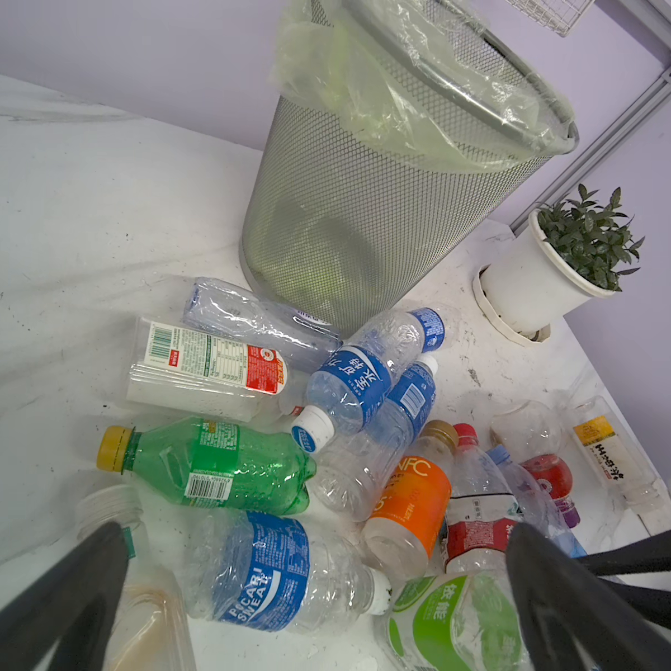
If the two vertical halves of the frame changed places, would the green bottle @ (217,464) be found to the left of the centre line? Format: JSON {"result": "no"}
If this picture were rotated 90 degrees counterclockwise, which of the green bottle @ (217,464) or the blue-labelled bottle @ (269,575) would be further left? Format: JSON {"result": "the green bottle"}
